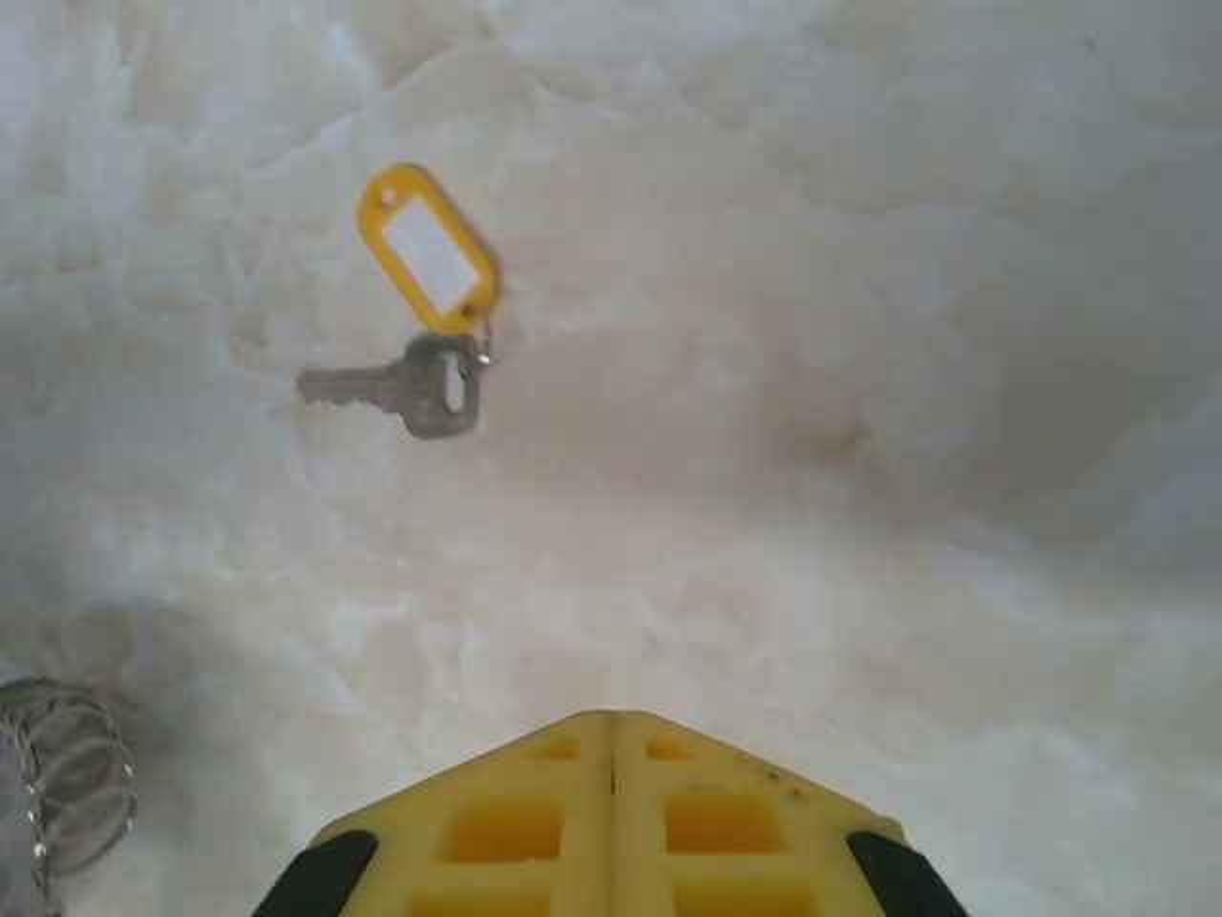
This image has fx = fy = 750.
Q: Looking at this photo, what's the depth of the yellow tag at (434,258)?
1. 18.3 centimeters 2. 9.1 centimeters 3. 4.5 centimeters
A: 1
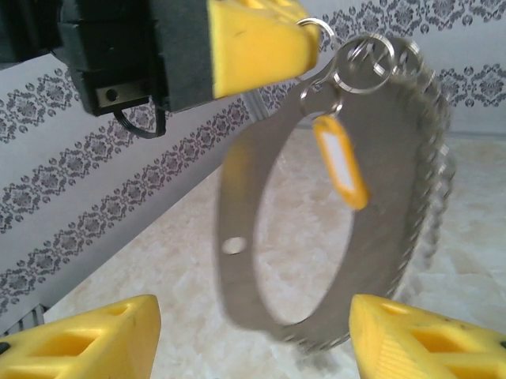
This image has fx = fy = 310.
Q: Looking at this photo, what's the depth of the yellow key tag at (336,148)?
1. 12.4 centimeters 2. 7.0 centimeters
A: 1
